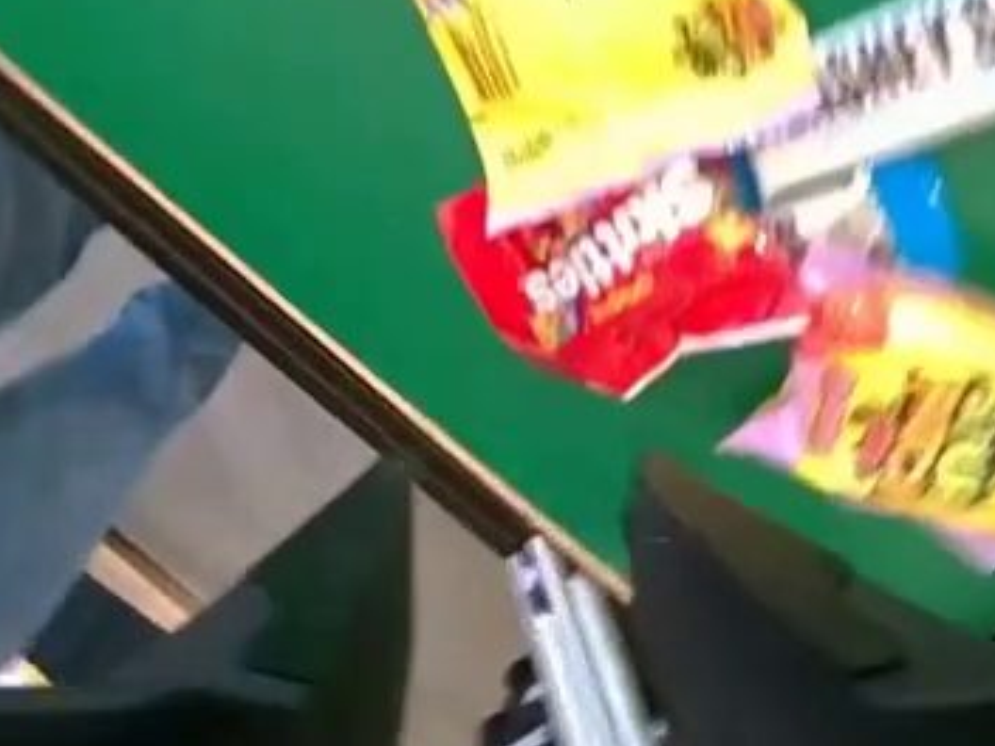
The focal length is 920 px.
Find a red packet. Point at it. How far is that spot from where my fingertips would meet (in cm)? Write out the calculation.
Where the fingertips would meet: pixel (530, 493), depth ≈ 10.9 cm
Red packet: pixel (648, 278), depth ≈ 22.9 cm
Ahead = object depth - fingertip depth = 22.9 - 10.9 = 12.0 cm
Right of the fingertips ≈ 4.1 cm
Down from the fingertips ≈ -3.3 cm
Straight-line distance = sqrt(ahead^2 + right^2 + down^2) = sqrt(12.0^2 + 4.1^2 + (-3.3)^2) = 13.1 cm
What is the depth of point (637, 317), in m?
0.238
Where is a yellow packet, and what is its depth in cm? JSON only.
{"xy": [611, 15], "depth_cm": 20.3}
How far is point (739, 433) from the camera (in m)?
0.234
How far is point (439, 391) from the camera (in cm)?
28.5
